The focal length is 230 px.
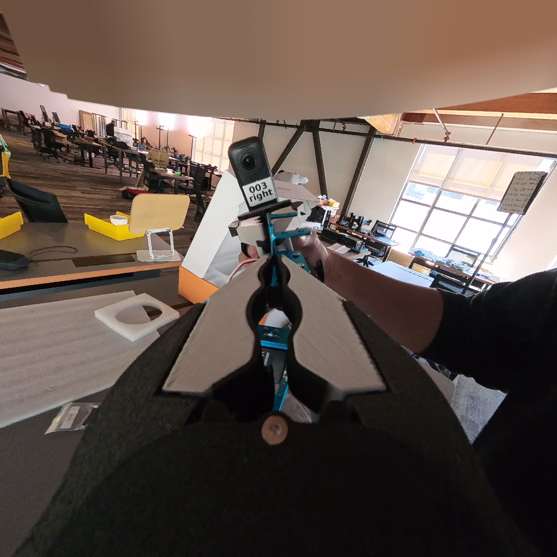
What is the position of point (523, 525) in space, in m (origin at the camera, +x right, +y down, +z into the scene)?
(0.219, 0.222, 0.209)

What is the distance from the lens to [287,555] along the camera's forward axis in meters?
0.037

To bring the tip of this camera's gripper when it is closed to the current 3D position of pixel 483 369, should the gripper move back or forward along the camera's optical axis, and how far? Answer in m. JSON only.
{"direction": "forward", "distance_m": 0.160}

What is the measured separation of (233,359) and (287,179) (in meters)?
4.539

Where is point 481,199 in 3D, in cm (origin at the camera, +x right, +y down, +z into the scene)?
(420.9, -164.6, 484.7)

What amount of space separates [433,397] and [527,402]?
0.311 meters

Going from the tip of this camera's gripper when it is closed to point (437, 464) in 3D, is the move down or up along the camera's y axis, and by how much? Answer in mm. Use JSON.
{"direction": "down", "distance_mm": 54}

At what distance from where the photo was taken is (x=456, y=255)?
175.47 inches

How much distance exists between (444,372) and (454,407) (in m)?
0.280

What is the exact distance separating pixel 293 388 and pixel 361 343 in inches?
1.09

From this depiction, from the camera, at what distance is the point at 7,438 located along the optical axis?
287 millimetres

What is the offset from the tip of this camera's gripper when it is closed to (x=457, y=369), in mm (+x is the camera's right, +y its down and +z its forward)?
(260, 146, 187)

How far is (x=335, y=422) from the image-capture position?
53mm

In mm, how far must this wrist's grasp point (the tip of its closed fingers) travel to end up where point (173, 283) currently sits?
622

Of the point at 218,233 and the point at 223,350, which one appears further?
the point at 218,233

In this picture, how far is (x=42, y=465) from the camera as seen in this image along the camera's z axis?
273 millimetres

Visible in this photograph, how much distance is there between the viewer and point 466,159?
4.873m

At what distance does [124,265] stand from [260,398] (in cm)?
127.6

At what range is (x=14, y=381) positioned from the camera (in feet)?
1.126

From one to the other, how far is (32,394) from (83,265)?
103.0 cm

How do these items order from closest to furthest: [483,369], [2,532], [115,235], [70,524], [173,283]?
[70,524] < [2,532] < [483,369] < [173,283] < [115,235]

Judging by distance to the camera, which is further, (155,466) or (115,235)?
(115,235)

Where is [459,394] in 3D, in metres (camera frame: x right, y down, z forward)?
(1.648, 1.054, 2.130)

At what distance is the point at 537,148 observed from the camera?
420.2 cm

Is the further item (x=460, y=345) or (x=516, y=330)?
(x=460, y=345)

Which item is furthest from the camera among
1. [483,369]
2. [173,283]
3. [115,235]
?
[115,235]

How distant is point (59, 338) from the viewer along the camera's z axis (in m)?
0.426
